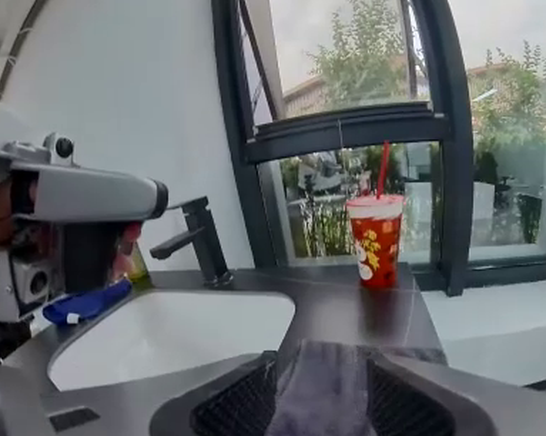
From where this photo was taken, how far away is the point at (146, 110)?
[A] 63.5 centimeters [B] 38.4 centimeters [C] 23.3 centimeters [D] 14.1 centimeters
A
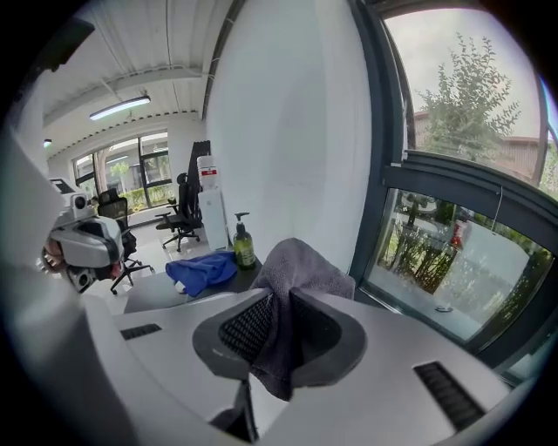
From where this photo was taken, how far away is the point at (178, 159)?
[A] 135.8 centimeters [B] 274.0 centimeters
B
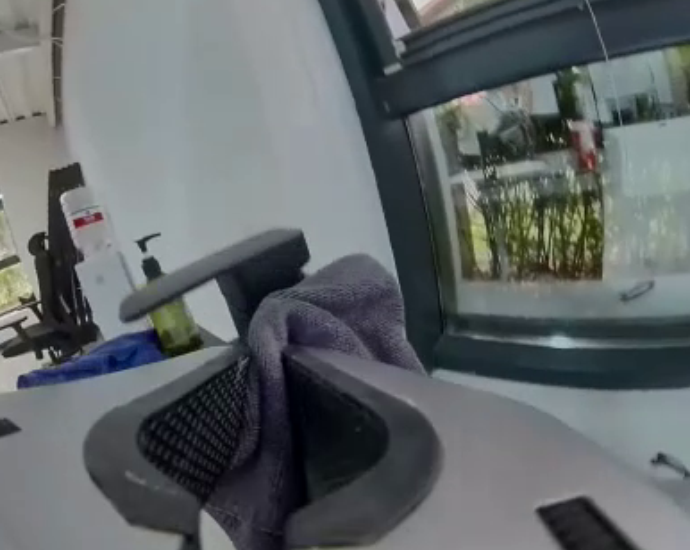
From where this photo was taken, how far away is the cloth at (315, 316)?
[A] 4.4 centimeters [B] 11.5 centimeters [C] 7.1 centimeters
B
